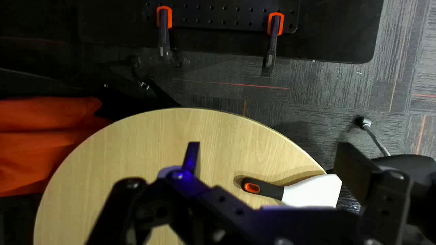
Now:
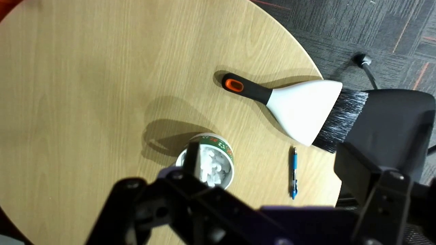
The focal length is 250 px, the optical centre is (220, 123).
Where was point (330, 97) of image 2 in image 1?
[334, 188]
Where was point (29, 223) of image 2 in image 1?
out of view
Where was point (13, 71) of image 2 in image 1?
[72, 195]
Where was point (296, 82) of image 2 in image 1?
[303, 177]
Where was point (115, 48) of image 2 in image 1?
[152, 168]
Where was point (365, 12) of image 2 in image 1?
[354, 82]
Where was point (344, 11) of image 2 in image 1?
[336, 83]
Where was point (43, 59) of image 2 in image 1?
[96, 183]
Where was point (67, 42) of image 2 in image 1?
[115, 168]
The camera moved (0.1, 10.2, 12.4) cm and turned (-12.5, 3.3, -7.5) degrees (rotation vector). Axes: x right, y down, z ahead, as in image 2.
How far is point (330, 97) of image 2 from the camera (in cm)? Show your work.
Same point in image 1: (334, 188)
Lens distortion: small
With the camera's turn undone = (334, 188) rotated by (12.5, -3.3, 7.5) degrees = (308, 144)
Shift in y = 144 - 97 = 47 px
Pixels from centre = 144 - 123 = 21 px
Depth = (focal length · move down - pixels from centre · move ahead) / shift = (250 · 10.2 - 21 · 12.4) / 47 = (2550 - 260.4) / 47 = 2289.6 / 47 = 48.7 cm
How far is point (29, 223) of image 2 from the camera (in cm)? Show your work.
Same point in image 1: out of view, so can't triangulate
Depth ≈ 70.0 cm
